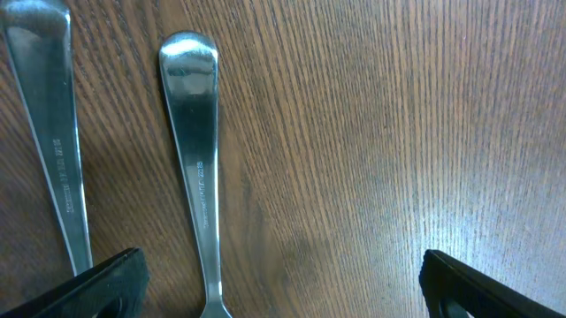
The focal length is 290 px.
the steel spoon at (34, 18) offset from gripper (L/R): left 7.7 centimetres
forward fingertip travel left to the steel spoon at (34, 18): 2.7 centimetres
